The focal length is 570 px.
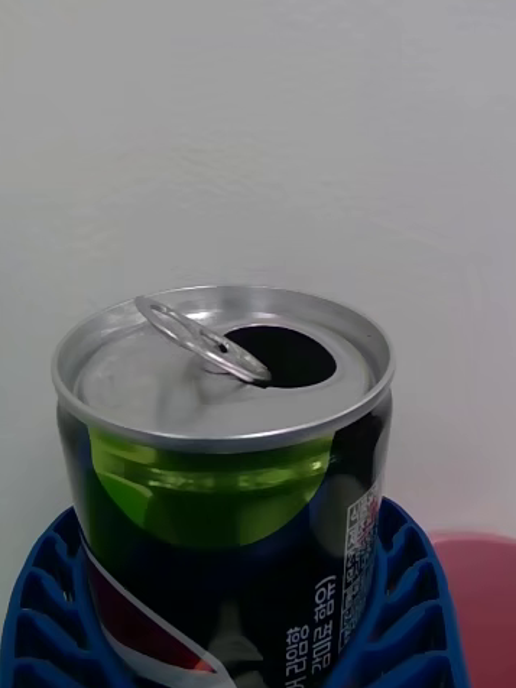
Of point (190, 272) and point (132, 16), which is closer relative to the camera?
point (132, 16)

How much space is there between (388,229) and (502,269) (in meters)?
0.07

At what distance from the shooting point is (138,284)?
0.620 feet

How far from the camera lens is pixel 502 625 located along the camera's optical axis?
0.34 m

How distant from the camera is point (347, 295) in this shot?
22.5 cm

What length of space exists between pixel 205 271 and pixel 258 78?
0.213 ft

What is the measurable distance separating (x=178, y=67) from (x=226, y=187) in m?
0.04

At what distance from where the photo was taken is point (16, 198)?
0.533 ft

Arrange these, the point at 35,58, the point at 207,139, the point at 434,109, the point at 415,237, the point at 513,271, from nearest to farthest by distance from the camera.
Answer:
1. the point at 35,58
2. the point at 207,139
3. the point at 434,109
4. the point at 415,237
5. the point at 513,271

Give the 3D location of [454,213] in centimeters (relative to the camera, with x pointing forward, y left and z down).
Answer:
(22.9, -7.9, -5.3)

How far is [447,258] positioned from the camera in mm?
238

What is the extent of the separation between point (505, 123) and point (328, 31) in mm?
86

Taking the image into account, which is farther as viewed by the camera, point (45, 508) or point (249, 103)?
point (45, 508)

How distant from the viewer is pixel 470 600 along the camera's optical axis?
0.33 meters

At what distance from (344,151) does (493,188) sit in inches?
2.92

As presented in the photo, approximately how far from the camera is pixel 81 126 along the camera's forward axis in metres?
0.16

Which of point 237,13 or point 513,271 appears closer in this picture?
point 237,13

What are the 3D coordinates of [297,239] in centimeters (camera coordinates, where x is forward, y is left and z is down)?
(20.6, -1.4, -3.8)

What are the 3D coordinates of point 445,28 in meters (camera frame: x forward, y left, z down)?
(0.193, -0.065, -0.110)

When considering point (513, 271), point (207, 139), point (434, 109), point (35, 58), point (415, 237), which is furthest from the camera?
point (513, 271)

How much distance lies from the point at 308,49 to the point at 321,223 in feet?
0.19

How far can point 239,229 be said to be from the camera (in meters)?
0.20

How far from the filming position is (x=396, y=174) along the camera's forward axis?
210 mm
